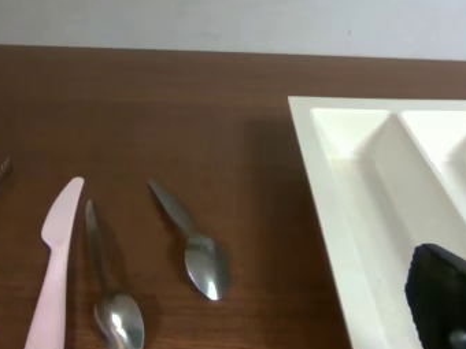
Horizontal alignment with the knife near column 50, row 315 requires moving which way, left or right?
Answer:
The answer is left.
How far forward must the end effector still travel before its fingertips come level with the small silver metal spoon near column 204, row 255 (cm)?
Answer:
About 14.7 centimetres.
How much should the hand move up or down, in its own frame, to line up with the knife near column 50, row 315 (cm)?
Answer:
The TCP, moving up or down in the gripper's frame to center on the knife near column 50, row 315, needs to go 15.6 centimetres down.
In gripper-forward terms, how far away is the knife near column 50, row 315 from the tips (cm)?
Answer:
Roughly 11.6 centimetres ahead of the tips.
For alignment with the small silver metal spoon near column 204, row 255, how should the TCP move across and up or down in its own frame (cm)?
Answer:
Move the gripper 0.2 centimetres to the right and 13.7 centimetres down.
